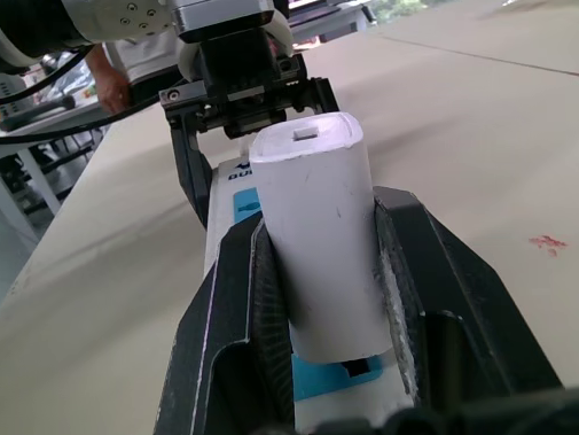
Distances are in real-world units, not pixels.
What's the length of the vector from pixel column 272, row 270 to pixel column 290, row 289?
0.7 cm
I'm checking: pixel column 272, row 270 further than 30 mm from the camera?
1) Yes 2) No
1) Yes
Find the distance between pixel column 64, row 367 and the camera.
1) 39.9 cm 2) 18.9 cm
2) 18.9 cm
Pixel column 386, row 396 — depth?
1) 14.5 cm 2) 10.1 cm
2) 10.1 cm
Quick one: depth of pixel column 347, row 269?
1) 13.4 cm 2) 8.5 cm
2) 8.5 cm
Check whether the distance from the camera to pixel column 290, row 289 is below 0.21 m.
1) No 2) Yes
2) Yes
